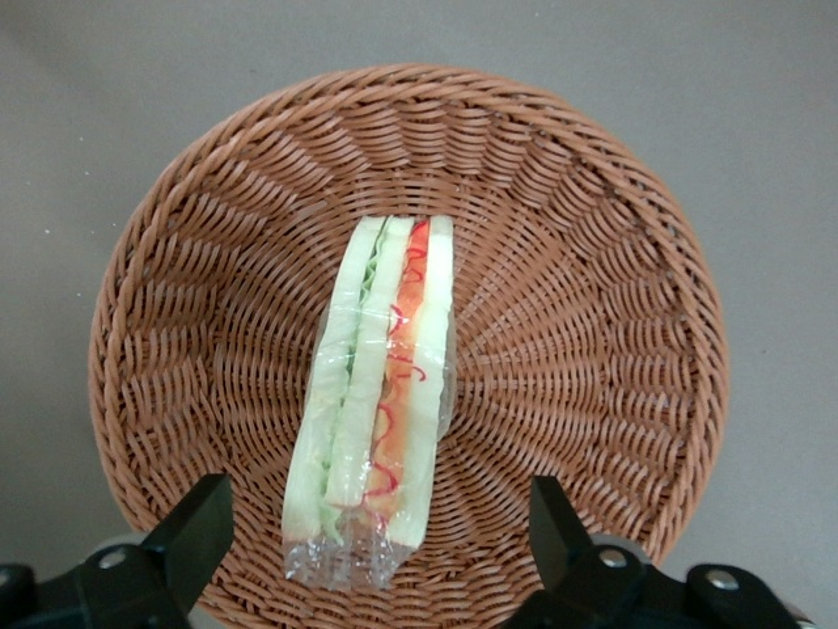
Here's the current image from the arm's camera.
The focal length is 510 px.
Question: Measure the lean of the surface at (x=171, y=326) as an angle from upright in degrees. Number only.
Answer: 30

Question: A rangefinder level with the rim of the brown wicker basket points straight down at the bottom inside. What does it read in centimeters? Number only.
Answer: 4.6

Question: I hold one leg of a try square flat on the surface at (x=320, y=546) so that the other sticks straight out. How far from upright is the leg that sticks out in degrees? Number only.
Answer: 9

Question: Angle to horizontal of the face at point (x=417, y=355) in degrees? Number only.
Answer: 40

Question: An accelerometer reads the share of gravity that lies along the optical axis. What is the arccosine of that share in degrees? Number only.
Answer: 8

